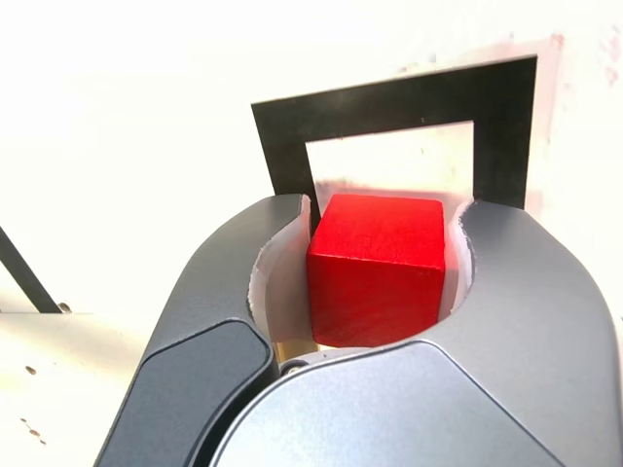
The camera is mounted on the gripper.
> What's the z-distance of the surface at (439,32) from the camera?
approx. 4.7 in
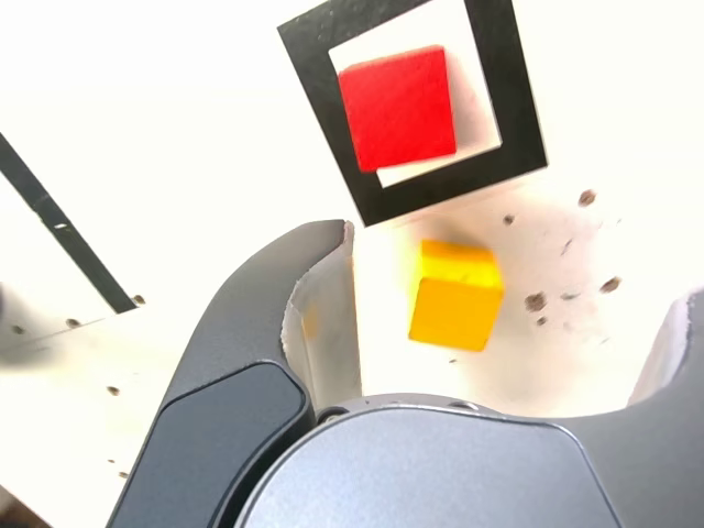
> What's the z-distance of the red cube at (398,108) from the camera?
approx. 6.5 in
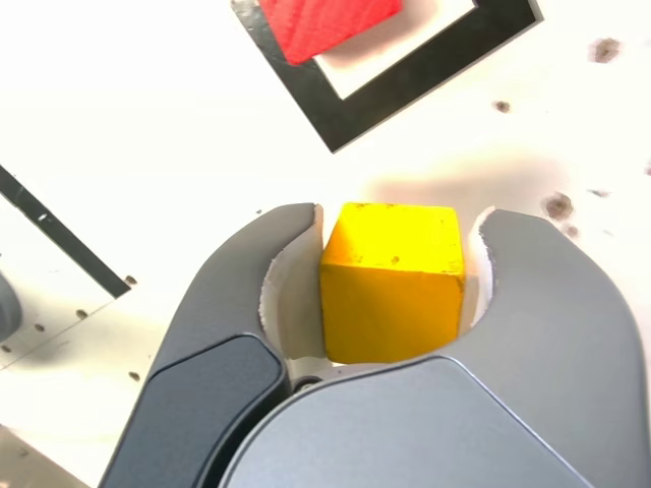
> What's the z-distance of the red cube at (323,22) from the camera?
approx. 4.9 in
